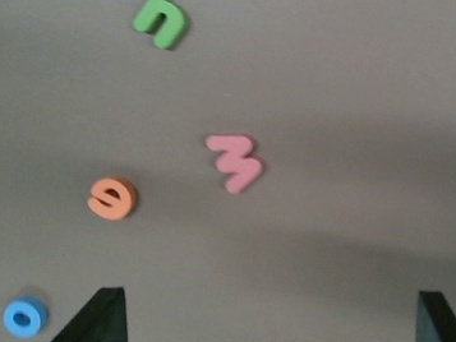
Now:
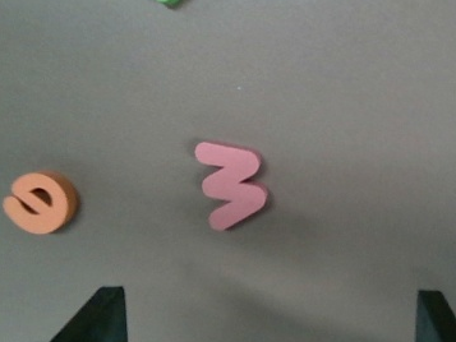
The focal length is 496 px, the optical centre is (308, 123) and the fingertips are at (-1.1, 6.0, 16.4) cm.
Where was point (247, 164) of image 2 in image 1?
[244, 145]
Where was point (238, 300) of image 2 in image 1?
[258, 239]
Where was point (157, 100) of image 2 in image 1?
[173, 113]
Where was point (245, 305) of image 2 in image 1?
[264, 242]
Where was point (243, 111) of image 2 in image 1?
[233, 110]
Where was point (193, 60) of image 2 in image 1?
[192, 82]
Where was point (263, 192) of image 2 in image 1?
[259, 162]
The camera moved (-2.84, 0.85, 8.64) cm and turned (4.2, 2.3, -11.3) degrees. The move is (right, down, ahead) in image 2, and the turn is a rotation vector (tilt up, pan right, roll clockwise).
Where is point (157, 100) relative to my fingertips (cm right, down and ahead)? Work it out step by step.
Match in image 1: (173, 113)
Lens distortion: small
Corrected for the turn = (173, 113) rotated by (-4.2, -2.3, 11.3) degrees = (153, 121)
Disparity in y = 121 - 100 = 21 px
Pixels from centre = 121 - 123 = -2 px
Depth = (focal length × move down - pixels from centre × move ahead) / disparity = (496 × 0.85 - (-2) × 8.64) / 21 = (421.6 - (-17.28)) / 21 = 438.88 / 21 = 20.9 cm
Right of the camera = (x - centre x) × depth / focal length = (157 - 308) × 20.9 / 496 = -6.4 cm
Down from the camera = (y - centre y) × depth / focal length = (100 - 123) × 20.9 / 496 = -1.0 cm
From the fingertips = (right, down, depth) - fingertips = (-6.4, -1.0, 20.9) - (-1.1, 6.0, 16.4) = (-5.3, -7.0, 4.5) cm
Between the fingers? no
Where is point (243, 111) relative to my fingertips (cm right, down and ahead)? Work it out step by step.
Match in image 1: (233, 110)
Lens distortion: small
Corrected for the turn = (233, 110) rotated by (-4.2, -2.3, 11.3) degrees = (213, 130)
Disparity in x = 213 - 243 = -30 px
Pixels from centre = 213 - 308 = -95 px
Depth = (focal length × move right - pixels from centre × move ahead) / disparity = (496 × (-2.84) - (-95) × 8.64) / (-30) = (-1408.64 - (-820.8)) / (-30) = -587.84 / (-30) = 19.6 cm
Right of the camera = (x - centre x) × depth / focal length = (243 - 308) × 19.6 / 496 = -2.6 cm
Down from the camera = (y - centre y) × depth / focal length = (111 - 123) × 19.6 / 496 = -0.5 cm
From the fingertips = (right, down, depth) - fingertips = (-2.6, -0.5, 19.6) - (-1.1, 6.0, 16.4) = (-1.5, -6.5, 3.2) cm
Between the fingers? no
